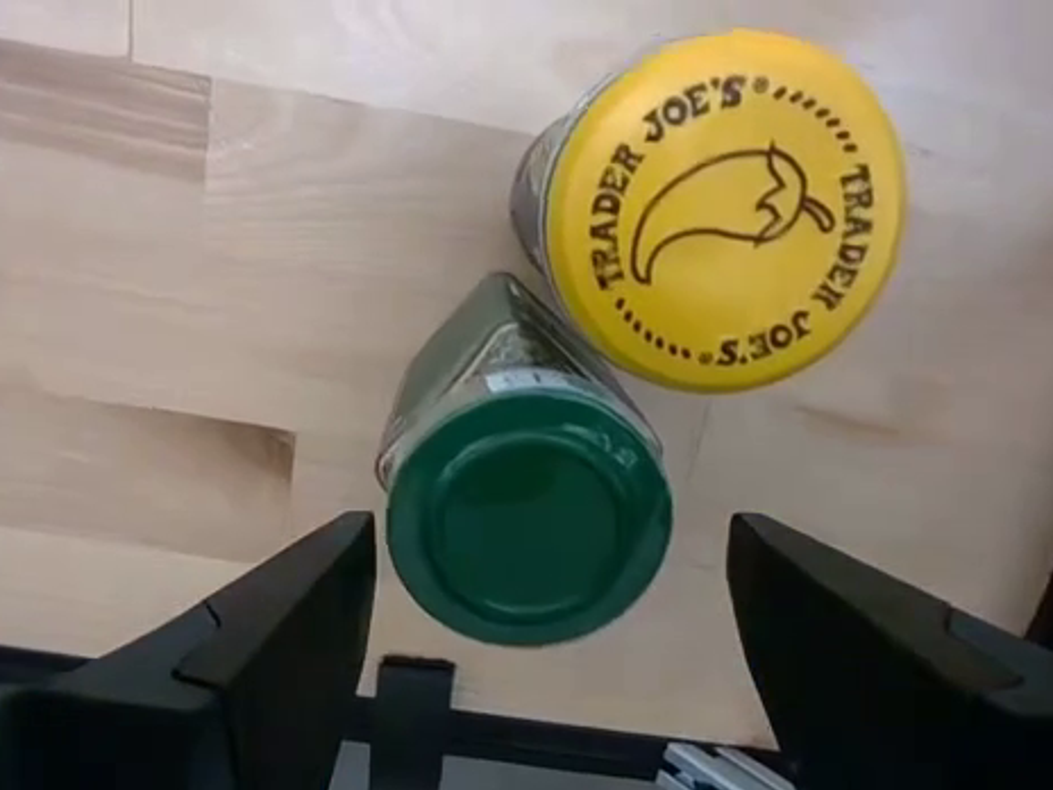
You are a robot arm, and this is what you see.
If the image is rotated 180 degrees, which side of the green-lidded jar @ (520, 475) does the yellow-lidded jar @ (709, 205) end up on: right or left? left
Pulling the yellow-lidded jar @ (709, 205) toward the side edge of the photo it's farthest from: left or right? left
